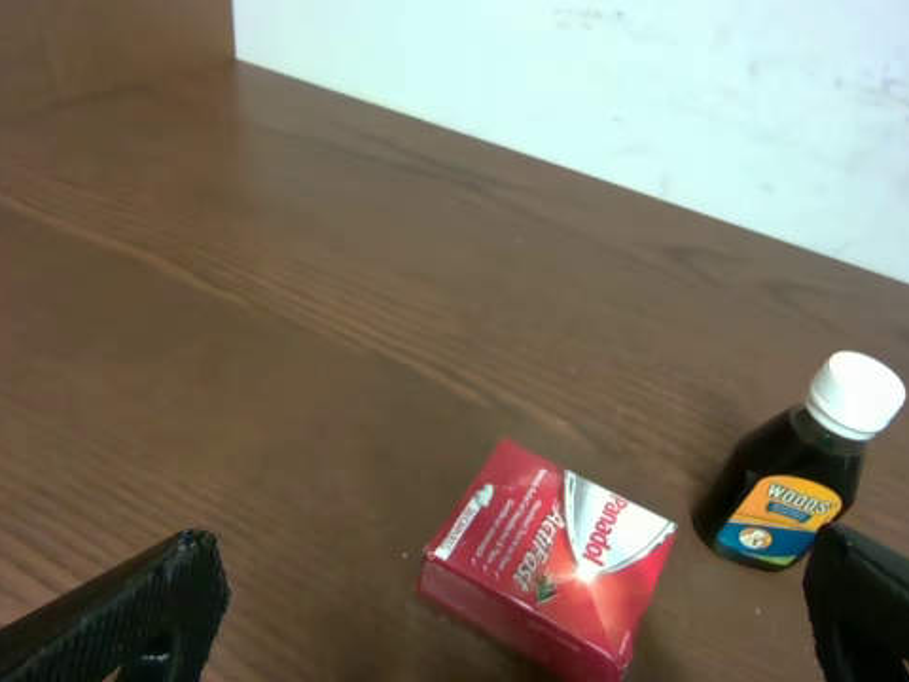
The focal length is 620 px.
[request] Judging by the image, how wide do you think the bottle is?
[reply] It's about 47 millimetres across.
